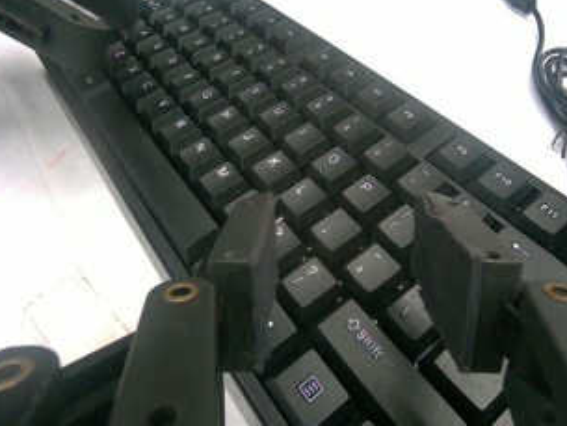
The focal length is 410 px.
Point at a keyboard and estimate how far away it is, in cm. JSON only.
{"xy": [229, 110], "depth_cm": 18.3}
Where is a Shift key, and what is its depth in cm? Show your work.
Location: (398, 399)
Edge pixels: (361, 401), (406, 360)
Apparent size = √((406 − 361)² + (401 − 360)²) = 61 px
Physical size ≈ 1.7 cm
Depth = focal length × physical size / apparent size = 410 × 1.7 / 61 = 11.4 cm
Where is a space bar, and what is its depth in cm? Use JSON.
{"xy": [188, 226], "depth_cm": 14.9}
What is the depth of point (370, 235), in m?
0.143
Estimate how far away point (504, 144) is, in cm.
18.9
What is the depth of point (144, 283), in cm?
15.7
